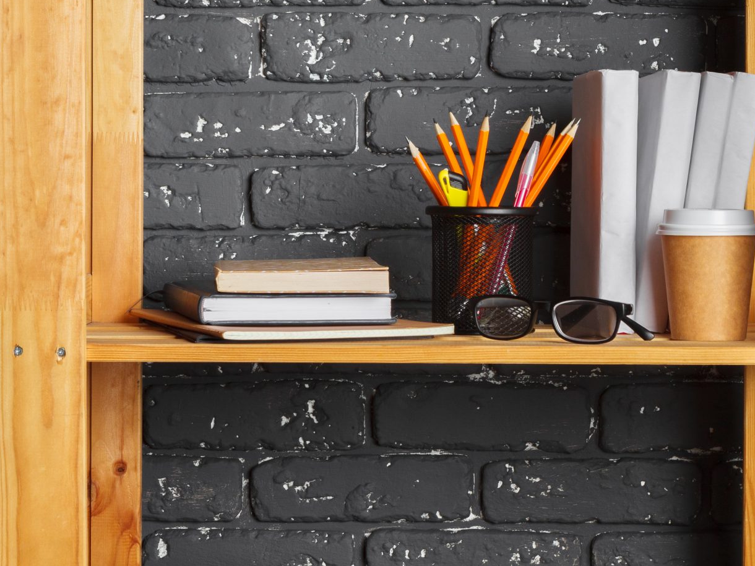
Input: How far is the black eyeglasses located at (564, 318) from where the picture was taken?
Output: Approx. 5.1 ft.
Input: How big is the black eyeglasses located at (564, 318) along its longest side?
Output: Approx. 0.5 ft.
